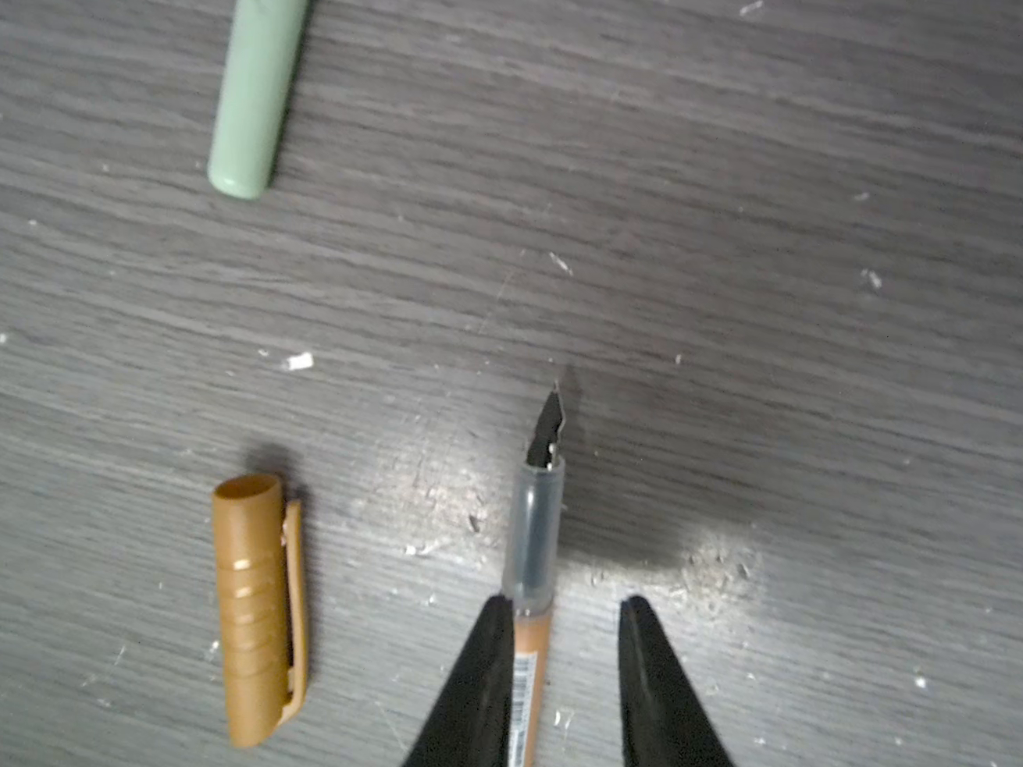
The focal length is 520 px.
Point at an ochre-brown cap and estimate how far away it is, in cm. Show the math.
Pixel: (256, 523)
Edges: (254, 473), (267, 735)
Size in the image = sqrt((267 - 254)^2 + (735 - 473)^2) = 262 px
Real size: about 5.7 cm
Distance = focal length * real size / size in the image = 520 * 5.7 / 262 = 11.3 cm
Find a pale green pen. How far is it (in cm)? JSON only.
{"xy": [267, 84], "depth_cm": 10.1}
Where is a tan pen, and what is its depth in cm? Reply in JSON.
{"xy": [543, 477], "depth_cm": 10.7}
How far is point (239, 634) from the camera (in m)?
0.114
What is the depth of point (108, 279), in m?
0.117
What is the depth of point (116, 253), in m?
0.116
